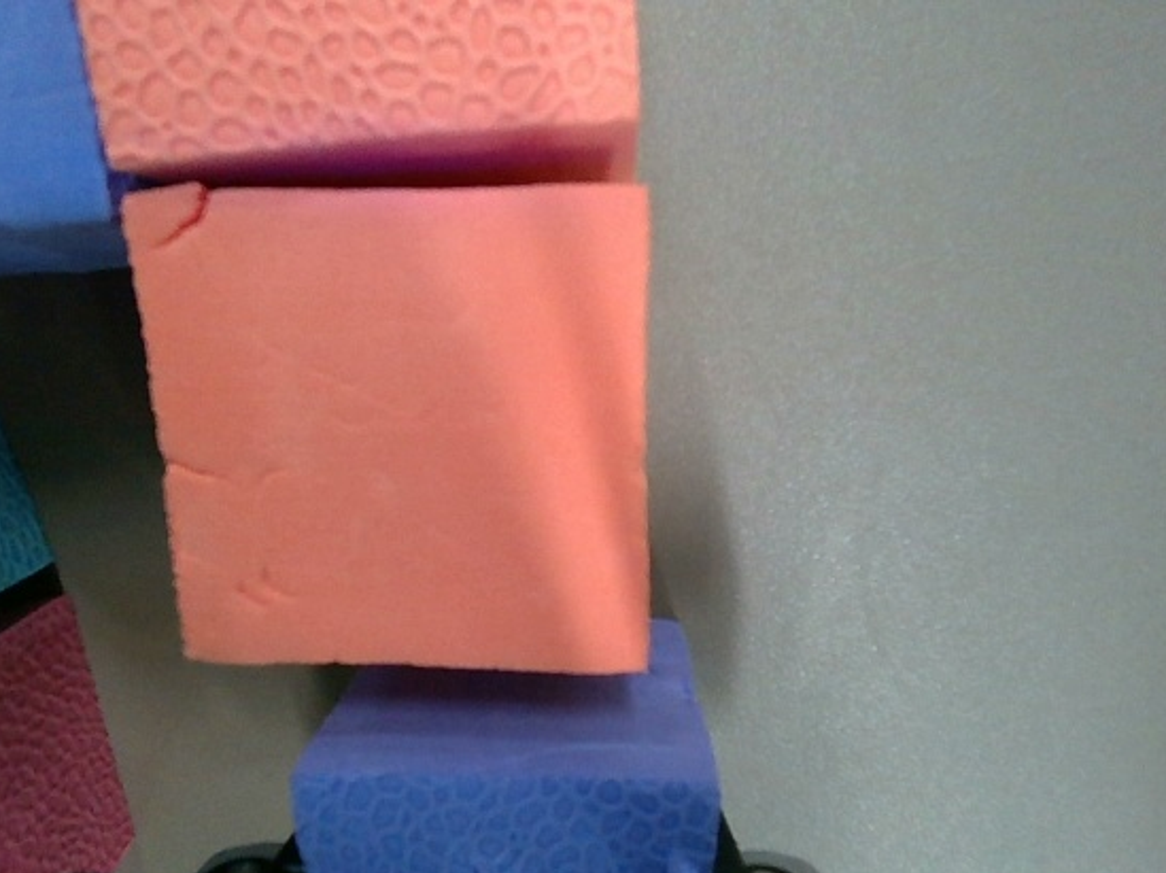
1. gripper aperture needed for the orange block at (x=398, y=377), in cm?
6
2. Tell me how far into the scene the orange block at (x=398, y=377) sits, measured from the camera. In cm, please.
10
